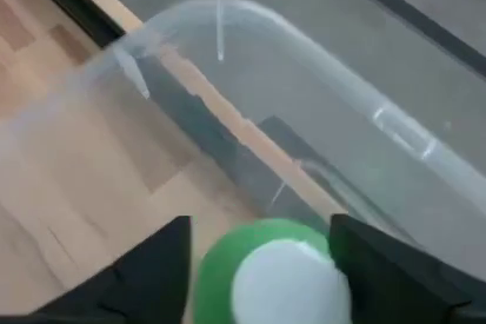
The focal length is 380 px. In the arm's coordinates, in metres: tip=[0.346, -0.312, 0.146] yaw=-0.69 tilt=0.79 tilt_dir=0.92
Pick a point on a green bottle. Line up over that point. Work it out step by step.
Green bottle: pixel (270, 291)
Where the gripper would land: (268, 237)
Offset right in the picture ≈ -0.001 m
Offset up in the picture ≈ -0.018 m
Picture right, in the arm's axes = (cos(yaw), sin(yaw)) = (cos(-0.69), sin(-0.69)) = (0.771, -0.637)
Picture up, in the arm's axes = (-sin(yaw), cos(yaw)) = (0.637, 0.771)
Move = offset right × picture right + offset up × picture up = -0.001 × (0.771, -0.637) + (-0.018) × (0.637, 0.771) = (-0.012, -0.013) m
Goal = tip + move = (0.346, -0.312) + (-0.012, -0.013) = (0.334, -0.325) m
Distance to move = √((-0.012)² + (-0.013)²) = 0.018 m
Lined up already (within 0.02 m)? 0.018 < 0.02, so yes
